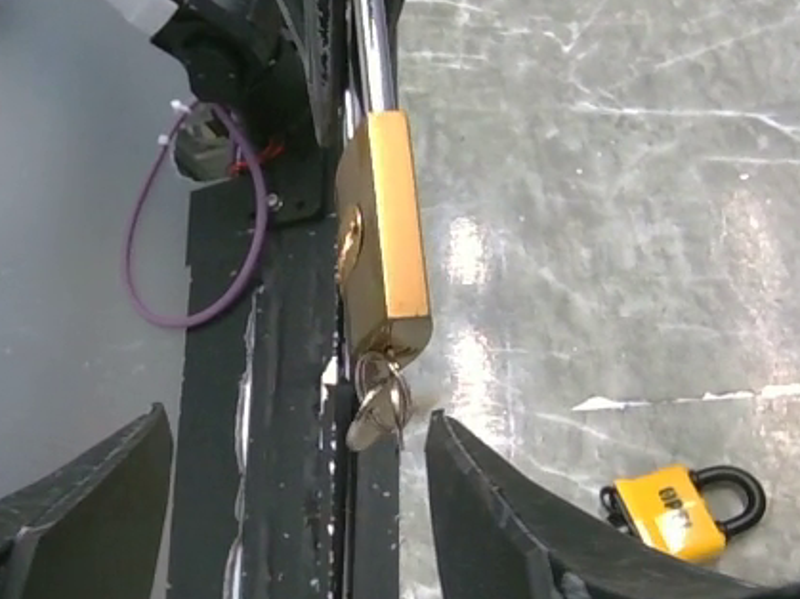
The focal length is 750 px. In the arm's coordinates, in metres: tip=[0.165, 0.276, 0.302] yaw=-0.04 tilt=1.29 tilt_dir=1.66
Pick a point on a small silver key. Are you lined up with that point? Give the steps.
Small silver key: pixel (375, 405)
Where the gripper would land, going straight down: (543, 567)
Offset right in the image ~ 0.011 m, after correcting for the viewing angle (in raw pixels, the point is left of the landing spot)
Offset up in the image ~ 0.009 m
Image right, in the arm's axes = (cos(yaw), sin(yaw)) = (cos(-0.04), sin(-0.04)) = (0.999, -0.040)
Image up, in the arm's axes = (-sin(yaw), cos(yaw)) = (0.040, 0.999)
Move = offset right * image right + offset up * image up = 0.011 * (0.999, -0.040) + 0.009 * (0.040, 0.999) = (0.011, 0.009) m
Target = tip + move = (0.165, 0.276) + (0.011, 0.009) = (0.176, 0.285) m
Distance to move = sqrt(0.011**2 + 0.009**2) = 0.014 m
Lined up (within 0.02 m)? 0.014 < 0.02, so yes
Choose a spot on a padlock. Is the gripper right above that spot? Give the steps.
Padlock: pixel (384, 239)
Where the gripper would land, going straight down: (543, 567)
Offset right in the image ~ 0.023 m, after correcting for the viewing angle (in raw pixels, the point is left of the landing spot)
Offset up in the image ~ 0.037 m
Image right, in the arm's axes = (cos(yaw), sin(yaw)) = (cos(-0.04), sin(-0.04)) = (0.999, -0.040)
Image up, in the arm's axes = (-sin(yaw), cos(yaw)) = (0.040, 0.999)
Move = offset right * image right + offset up * image up = 0.023 * (0.999, -0.040) + 0.037 * (0.040, 0.999) = (0.024, 0.036) m
Target = tip + move = (0.165, 0.276) + (0.024, 0.036) = (0.189, 0.312) m
Distance to move = sqrt(0.024**2 + 0.036**2) = 0.043 m
Lined up (within 0.02 m)? 0.043 >= 0.02, so no
